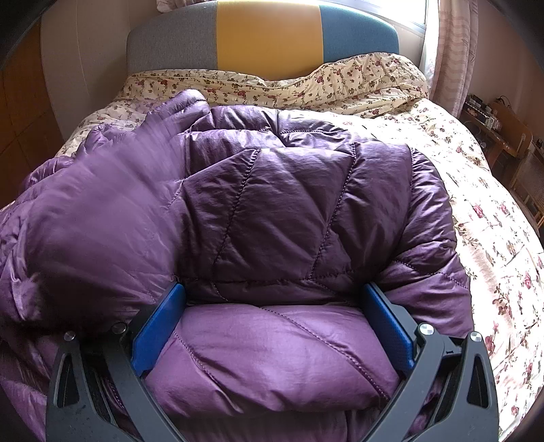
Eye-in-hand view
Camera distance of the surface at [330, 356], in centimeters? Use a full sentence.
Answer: Looking through the camera, the surface at [330, 356] is about 6 cm away.
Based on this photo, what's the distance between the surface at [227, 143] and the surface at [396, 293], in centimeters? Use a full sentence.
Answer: As the crow flies, the surface at [227, 143] to the surface at [396, 293] is 14 cm.
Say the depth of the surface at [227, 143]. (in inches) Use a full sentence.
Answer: In this image, the depth of the surface at [227, 143] is roughly 5 in.
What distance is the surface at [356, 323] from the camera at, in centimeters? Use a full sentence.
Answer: The z-distance from the camera to the surface at [356, 323] is 8 cm.
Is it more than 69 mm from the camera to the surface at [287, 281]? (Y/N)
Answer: Y
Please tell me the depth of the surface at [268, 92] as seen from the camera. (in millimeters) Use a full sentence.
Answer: From the lens, the surface at [268, 92] is about 559 mm away.
